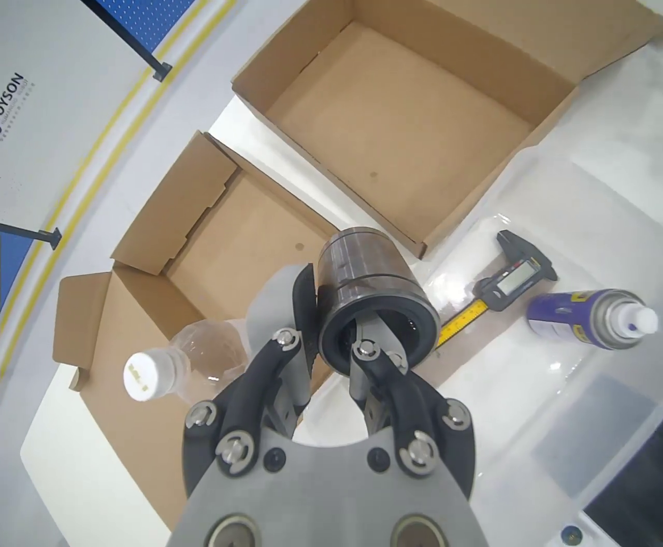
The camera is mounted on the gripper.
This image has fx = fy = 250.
real distance the spot at (259, 420) to the spot at (509, 65) = 37.9 centimetres
line length the spot at (150, 285) to the spot at (479, 392) = 43.8 centimetres
the spot at (150, 285) observed depth = 34.5 centimetres
the spot at (153, 534) → the spot at (235, 26) length = 234.4 centimetres
